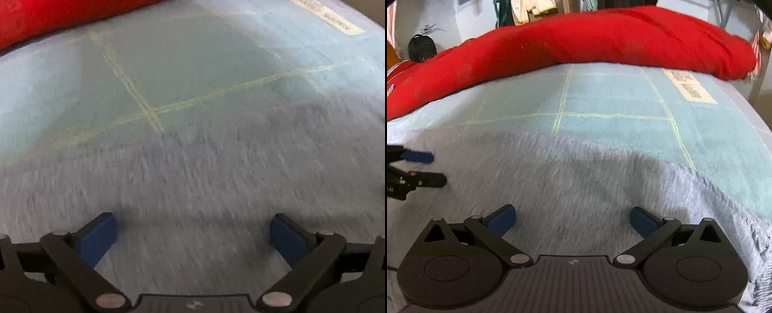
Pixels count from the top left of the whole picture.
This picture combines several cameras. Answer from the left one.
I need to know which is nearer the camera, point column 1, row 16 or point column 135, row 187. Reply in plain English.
For point column 1, row 16 versus point column 135, row 187, closer to the camera is point column 135, row 187.

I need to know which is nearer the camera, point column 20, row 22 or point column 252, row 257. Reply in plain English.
For point column 20, row 22 versus point column 252, row 257, closer to the camera is point column 252, row 257.

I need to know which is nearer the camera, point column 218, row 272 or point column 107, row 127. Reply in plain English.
For point column 218, row 272 versus point column 107, row 127, closer to the camera is point column 218, row 272.

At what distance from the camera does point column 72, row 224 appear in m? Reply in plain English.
The estimated depth of point column 72, row 224 from the camera is 0.143 meters.

